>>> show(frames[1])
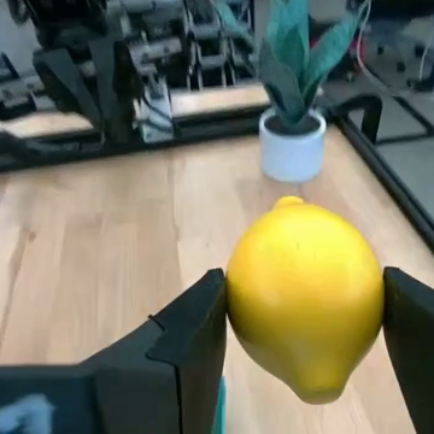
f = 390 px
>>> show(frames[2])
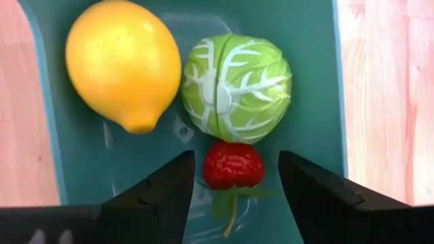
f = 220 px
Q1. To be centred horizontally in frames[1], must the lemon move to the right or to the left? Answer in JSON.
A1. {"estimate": "left"}

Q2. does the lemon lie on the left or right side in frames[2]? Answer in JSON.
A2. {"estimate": "left"}

